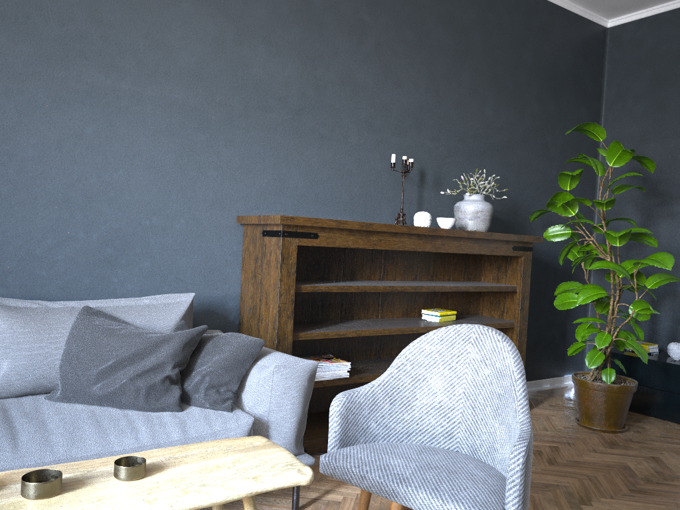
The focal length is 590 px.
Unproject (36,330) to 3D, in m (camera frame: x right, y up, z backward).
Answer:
(-1.13, -0.24, -2.18)

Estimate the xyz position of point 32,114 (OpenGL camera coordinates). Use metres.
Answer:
(-1.29, 0.63, -2.48)

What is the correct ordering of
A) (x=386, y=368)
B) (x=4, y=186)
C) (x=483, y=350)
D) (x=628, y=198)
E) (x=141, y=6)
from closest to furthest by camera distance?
(x=483, y=350), (x=4, y=186), (x=141, y=6), (x=386, y=368), (x=628, y=198)

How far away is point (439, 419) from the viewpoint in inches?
76.4

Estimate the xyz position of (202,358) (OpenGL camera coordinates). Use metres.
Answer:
(-0.53, -0.36, -2.26)

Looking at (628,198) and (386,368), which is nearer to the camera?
(386,368)

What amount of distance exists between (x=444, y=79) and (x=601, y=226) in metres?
1.42

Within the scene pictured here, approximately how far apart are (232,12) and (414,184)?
1481 millimetres

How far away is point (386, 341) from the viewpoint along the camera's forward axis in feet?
11.9

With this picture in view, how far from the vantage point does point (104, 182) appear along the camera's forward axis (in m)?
2.66

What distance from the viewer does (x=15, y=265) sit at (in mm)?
2473

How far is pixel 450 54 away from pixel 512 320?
1.79 meters

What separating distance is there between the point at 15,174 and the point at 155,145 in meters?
0.61

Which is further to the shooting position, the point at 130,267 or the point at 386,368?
the point at 386,368

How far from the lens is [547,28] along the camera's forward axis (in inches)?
173

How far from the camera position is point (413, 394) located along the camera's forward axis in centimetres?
196

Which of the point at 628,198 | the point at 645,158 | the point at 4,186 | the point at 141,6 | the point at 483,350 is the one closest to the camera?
the point at 483,350

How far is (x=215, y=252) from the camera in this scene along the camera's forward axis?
2984mm

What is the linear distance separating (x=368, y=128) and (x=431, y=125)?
0.51 metres

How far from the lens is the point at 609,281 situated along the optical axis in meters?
3.88

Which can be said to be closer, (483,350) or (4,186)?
(483,350)

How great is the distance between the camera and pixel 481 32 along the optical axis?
4.00 meters

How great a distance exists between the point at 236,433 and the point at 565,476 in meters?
1.68
